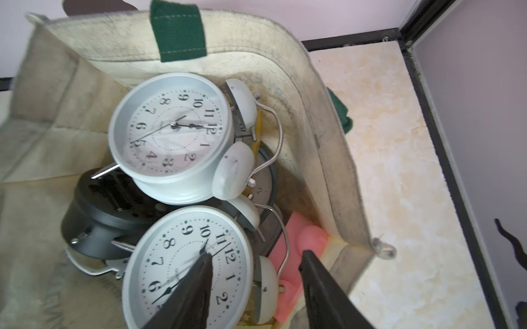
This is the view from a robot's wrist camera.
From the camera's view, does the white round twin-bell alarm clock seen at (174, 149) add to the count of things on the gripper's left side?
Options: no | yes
yes
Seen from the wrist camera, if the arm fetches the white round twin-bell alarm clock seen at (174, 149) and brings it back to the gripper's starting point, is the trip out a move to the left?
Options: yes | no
yes
